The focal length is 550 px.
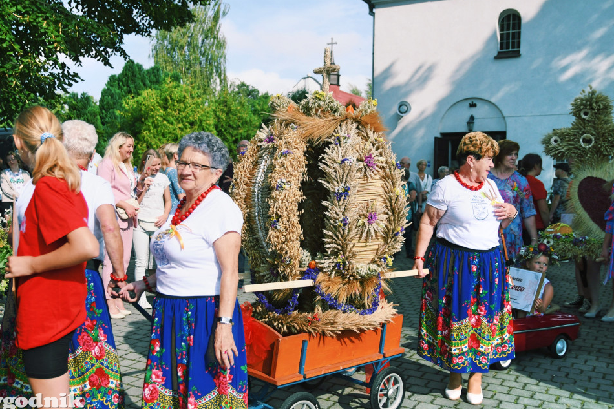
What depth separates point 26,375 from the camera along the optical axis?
9.51ft

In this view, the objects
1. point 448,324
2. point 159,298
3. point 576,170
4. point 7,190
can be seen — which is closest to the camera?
point 159,298

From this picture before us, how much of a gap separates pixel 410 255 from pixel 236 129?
28.6m

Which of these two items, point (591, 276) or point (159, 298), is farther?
point (591, 276)

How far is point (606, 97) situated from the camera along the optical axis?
7028 mm

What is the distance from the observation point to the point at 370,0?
736 inches

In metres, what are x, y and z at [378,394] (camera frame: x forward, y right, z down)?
(3.94, 0.51, 1.36)

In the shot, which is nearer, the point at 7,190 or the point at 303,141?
the point at 303,141

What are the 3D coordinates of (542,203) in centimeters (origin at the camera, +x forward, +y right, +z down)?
(730, 312, -2)

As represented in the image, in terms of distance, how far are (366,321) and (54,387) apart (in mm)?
2061

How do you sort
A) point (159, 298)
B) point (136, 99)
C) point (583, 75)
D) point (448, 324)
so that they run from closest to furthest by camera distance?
1. point (159, 298)
2. point (448, 324)
3. point (583, 75)
4. point (136, 99)

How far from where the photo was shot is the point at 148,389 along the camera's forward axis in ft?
9.36

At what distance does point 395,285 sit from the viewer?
8.95 m

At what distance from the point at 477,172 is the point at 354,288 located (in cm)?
147

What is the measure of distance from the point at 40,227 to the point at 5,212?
4.68 metres

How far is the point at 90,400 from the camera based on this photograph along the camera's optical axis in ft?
10.3

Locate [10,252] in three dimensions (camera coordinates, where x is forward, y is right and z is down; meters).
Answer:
(5.94, -3.24, 0.52)

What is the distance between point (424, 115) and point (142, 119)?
862 inches

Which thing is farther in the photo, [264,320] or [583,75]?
[583,75]

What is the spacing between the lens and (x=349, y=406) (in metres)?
4.24

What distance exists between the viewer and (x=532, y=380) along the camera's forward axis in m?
4.92

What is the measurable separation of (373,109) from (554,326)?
10.1 feet

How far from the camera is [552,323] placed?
5.48 meters
